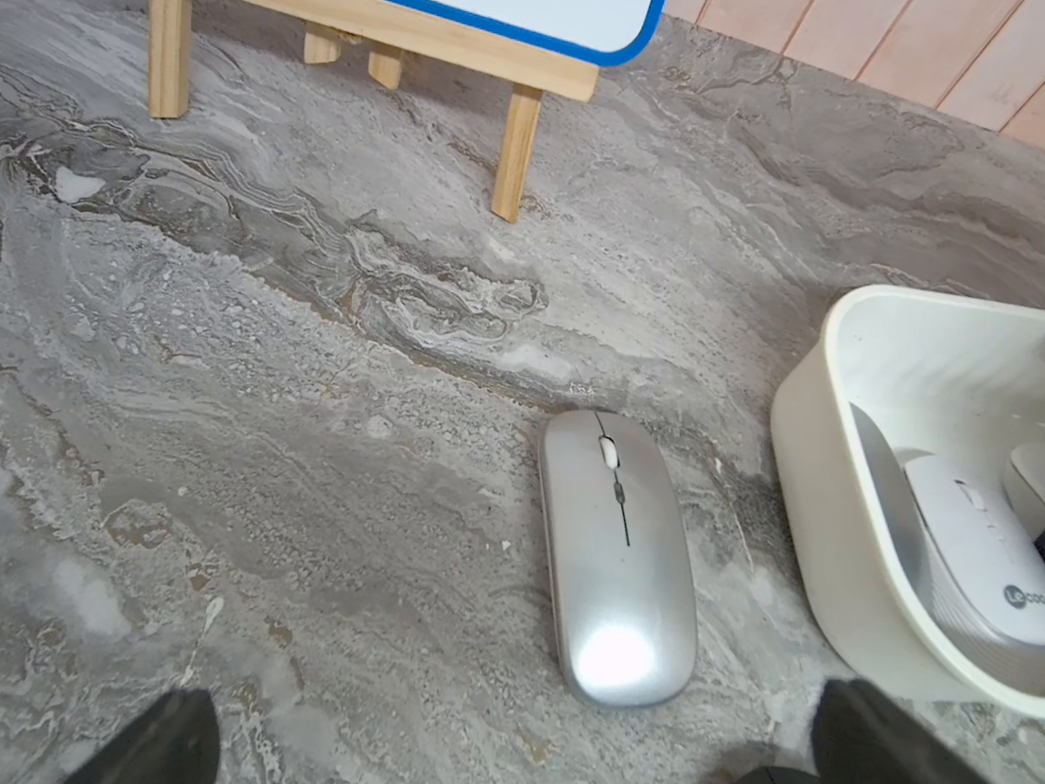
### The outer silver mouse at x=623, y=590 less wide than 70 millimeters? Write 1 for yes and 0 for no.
1

